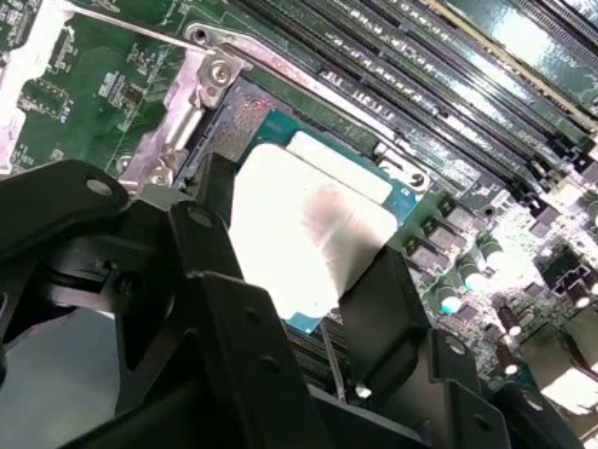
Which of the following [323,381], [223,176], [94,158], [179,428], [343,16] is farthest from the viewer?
[323,381]

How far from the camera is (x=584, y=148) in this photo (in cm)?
19.9

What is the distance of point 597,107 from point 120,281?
176 millimetres

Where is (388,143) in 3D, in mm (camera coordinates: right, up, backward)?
(32, 29, -211)

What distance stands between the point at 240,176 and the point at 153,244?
0.04m

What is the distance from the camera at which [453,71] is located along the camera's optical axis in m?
0.20

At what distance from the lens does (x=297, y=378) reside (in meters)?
0.08

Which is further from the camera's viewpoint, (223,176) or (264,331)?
(223,176)

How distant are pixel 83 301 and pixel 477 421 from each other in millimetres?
74

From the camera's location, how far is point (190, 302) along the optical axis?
0.295 ft

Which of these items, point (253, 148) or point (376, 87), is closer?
point (253, 148)

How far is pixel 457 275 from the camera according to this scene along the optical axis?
0.24 m

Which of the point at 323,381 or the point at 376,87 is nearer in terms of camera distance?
the point at 376,87

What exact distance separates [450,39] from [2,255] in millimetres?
160

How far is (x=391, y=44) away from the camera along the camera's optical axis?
19.3 cm

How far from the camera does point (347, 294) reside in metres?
0.16

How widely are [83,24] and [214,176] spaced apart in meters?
0.09

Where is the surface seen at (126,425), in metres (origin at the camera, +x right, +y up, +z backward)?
(-0.022, -0.025, -0.068)

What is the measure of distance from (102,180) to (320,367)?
177mm

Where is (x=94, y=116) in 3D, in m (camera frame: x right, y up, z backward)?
(-0.075, 0.040, -0.206)

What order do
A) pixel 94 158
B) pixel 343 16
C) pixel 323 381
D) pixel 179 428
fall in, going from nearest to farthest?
pixel 179 428, pixel 343 16, pixel 94 158, pixel 323 381

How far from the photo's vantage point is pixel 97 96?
0.666ft

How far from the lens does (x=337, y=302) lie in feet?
0.54
